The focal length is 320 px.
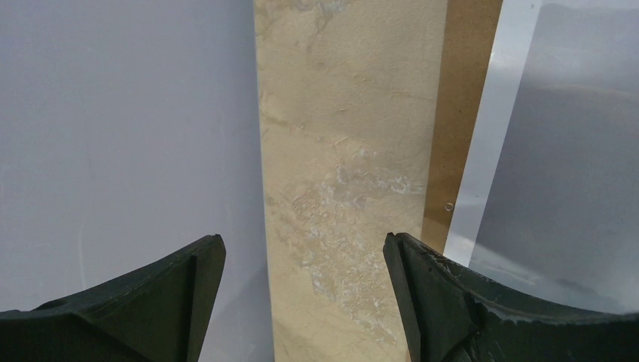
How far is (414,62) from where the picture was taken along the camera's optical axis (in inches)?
5.85

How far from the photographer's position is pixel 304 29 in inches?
7.24

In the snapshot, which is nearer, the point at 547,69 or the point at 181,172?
the point at 547,69

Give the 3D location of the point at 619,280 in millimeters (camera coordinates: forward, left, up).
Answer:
(119, -110, -36)

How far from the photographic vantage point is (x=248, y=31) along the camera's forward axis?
0.711 feet

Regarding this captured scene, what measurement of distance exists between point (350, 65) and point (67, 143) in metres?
0.169

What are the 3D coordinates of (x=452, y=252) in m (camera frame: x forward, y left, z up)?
(0.161, -0.064, -0.034)

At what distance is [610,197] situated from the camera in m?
0.114

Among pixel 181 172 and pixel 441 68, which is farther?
pixel 181 172

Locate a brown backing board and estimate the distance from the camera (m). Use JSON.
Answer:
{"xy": [460, 113], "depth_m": 0.141}

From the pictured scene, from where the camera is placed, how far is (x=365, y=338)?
22.0cm

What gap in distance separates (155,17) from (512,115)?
210 mm

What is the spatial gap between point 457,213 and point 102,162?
212 millimetres

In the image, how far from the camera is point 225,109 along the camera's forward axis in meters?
0.259

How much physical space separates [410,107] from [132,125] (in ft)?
0.577

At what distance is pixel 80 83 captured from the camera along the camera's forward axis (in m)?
0.182

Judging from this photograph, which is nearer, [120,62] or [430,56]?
[430,56]

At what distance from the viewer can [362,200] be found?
19.0 cm
